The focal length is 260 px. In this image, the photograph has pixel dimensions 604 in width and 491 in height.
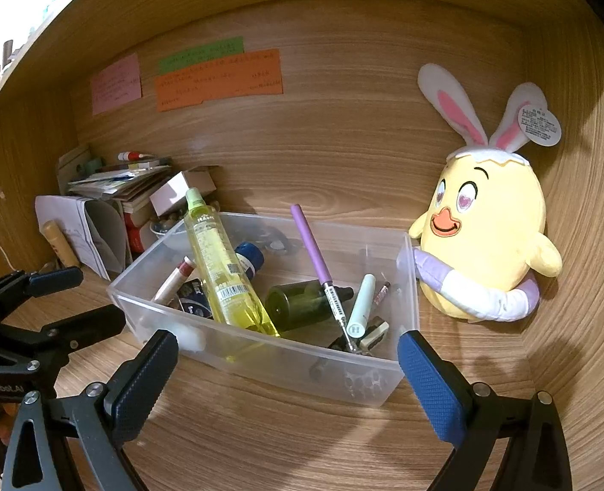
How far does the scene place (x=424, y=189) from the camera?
0.320 m

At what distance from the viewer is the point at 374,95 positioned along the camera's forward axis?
27.4 cm

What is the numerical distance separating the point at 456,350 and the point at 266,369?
0.186 metres

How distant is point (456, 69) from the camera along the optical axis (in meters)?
0.223

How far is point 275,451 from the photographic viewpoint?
0.491ft

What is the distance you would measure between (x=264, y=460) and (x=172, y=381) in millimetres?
113

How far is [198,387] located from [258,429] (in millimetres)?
68

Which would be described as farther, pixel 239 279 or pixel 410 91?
pixel 410 91

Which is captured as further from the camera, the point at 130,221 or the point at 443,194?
the point at 130,221

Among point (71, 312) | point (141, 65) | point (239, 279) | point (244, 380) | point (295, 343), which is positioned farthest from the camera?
point (141, 65)

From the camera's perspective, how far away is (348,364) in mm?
147

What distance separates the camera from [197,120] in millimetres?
337

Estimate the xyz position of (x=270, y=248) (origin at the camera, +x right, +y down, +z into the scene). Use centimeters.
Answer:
(-3.8, 0.4, 31.9)

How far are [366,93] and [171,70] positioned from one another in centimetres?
28.2

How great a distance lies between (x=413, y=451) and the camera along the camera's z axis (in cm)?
14.0

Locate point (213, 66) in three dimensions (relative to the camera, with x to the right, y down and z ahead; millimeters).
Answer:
(-117, -249, 287)

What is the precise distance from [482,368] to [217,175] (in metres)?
0.422

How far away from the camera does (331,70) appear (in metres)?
0.269

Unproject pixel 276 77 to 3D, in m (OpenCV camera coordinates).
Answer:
(-0.029, -0.214, 0.287)

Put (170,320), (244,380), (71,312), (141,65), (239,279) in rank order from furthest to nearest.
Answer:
(141,65) > (71,312) > (239,279) > (244,380) > (170,320)

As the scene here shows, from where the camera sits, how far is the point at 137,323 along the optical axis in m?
0.210

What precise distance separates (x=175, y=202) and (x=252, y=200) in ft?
0.382

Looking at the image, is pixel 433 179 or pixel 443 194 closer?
pixel 443 194
